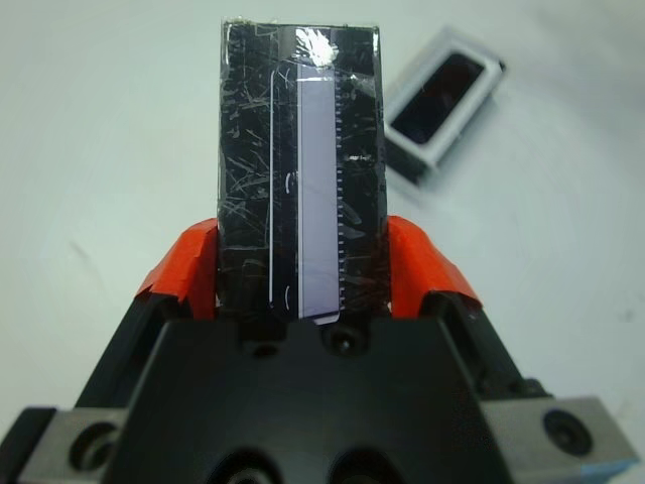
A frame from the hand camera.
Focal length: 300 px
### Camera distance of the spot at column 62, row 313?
It's 15.1 cm away.

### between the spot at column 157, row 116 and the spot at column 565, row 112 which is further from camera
It's the spot at column 565, row 112.

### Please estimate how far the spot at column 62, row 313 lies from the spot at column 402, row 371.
The distance is about 17.0 cm.

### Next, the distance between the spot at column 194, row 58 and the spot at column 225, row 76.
That's roughly 12.0 cm.

